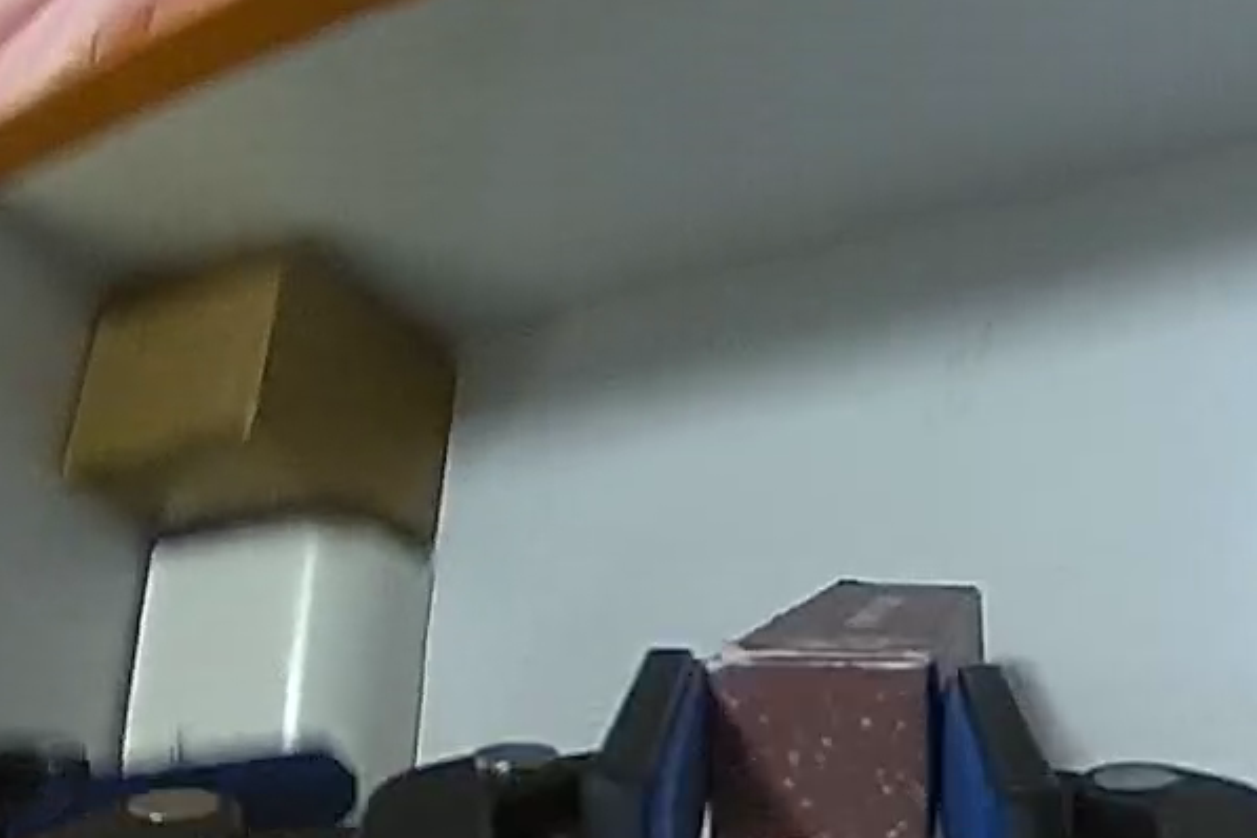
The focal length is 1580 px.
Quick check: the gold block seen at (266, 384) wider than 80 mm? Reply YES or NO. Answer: NO
